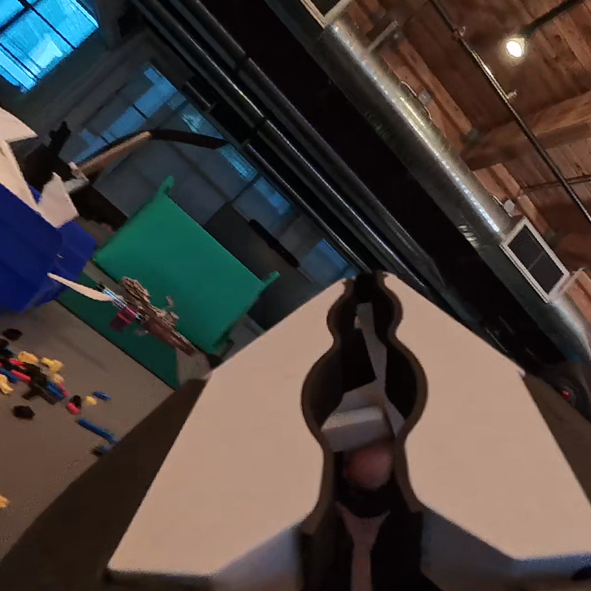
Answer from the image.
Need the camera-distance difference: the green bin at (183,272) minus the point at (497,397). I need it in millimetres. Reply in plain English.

The extra depth of the green bin at (183,272) over the point at (497,397) is 1409 millimeters.

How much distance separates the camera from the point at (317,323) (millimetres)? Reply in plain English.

The point at (317,323) is at a depth of 110 millimeters.

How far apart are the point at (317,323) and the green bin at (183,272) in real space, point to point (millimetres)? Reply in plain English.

The Euclidean distance from the point at (317,323) to the green bin at (183,272) measures 1416 millimeters.

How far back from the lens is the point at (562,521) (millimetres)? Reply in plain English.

The camera depth at the point at (562,521) is 63 millimeters.

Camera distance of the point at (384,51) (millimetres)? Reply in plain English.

Looking through the camera, the point at (384,51) is about 4357 millimeters away.

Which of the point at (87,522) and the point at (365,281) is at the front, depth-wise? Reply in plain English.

When the point at (87,522) and the point at (365,281) are compared by distance to the camera, the closer is the point at (87,522).

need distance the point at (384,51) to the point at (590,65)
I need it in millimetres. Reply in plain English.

Going straight from the point at (384,51) to the point at (590,65) covers 1719 millimeters.

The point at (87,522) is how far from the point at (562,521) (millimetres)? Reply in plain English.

In the real scene, the point at (562,521) and the point at (87,522) are separated by 64 millimeters, point to point.

